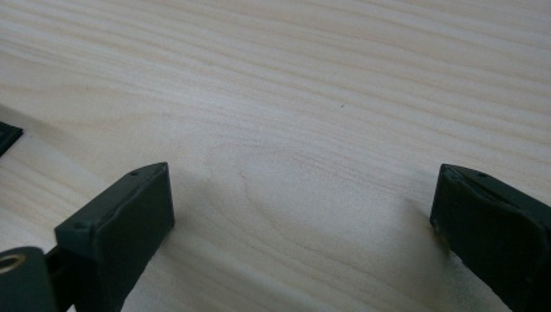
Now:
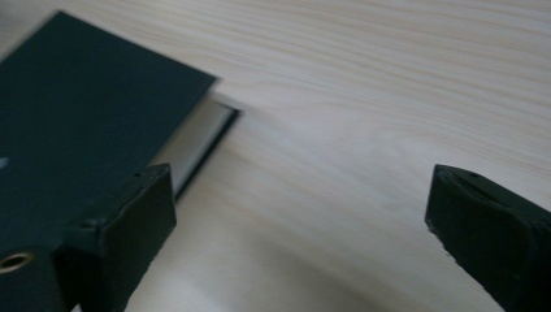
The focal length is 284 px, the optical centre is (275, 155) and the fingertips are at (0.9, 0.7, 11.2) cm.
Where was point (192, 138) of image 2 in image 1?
out of view
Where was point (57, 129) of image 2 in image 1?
out of view
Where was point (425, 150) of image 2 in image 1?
[279, 175]
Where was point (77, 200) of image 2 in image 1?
out of view
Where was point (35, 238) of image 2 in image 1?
out of view
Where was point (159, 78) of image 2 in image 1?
out of view
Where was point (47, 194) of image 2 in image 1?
out of view
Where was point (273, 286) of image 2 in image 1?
out of view
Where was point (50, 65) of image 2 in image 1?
out of view
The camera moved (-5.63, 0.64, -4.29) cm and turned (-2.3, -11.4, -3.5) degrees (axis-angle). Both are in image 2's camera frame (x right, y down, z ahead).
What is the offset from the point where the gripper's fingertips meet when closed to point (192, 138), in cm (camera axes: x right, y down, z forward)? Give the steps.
Same point in image 1: out of view, so can't triangulate
Estimated depth ≈ 15.9 cm
Right of the camera = (x - centre x) * depth / focal length = (192 - 275) * 15.9 / 284 = -4.6 cm
Down from the camera = (y - centre y) * depth / focal length = (138 - 155) * 15.9 / 284 = -1.0 cm
From the fingertips = (right, down, depth) - fingertips = (-4.6, -1.0, 15.9) - (0.9, 0.7, 11.2) = (-5.5, -1.7, 4.7) cm
Between the fingers? no
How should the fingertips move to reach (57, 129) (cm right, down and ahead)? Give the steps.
Same point in image 1: out of view, so can't triangulate
Estimated depth ≈ 14.4 cm
Right of the camera = (x - centre x) * depth / focal length = (57 - 275) * 14.4 / 284 = -11.1 cm
Down from the camera = (y - centre y) * depth / focal length = (129 - 155) * 14.4 / 284 = -1.3 cm
From the fingertips = (right, down, depth) - fingertips = (-11.1, -1.3, 14.4) - (0.9, 0.7, 11.2) = (-12.0, -2.0, 3.2) cm
Between the fingers? no
